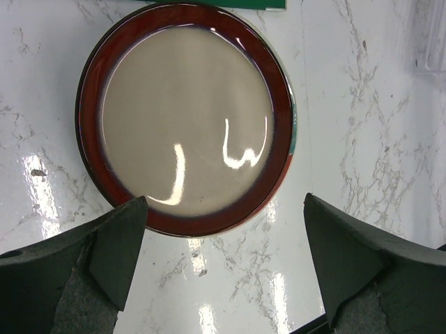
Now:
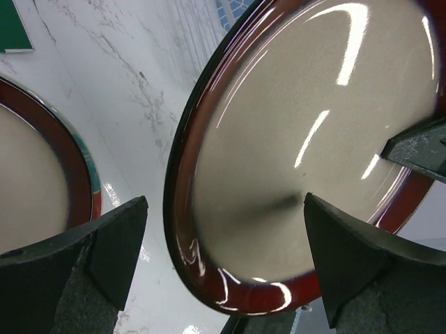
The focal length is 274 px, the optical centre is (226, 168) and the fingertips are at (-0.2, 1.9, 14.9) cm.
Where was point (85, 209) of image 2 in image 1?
[278, 166]
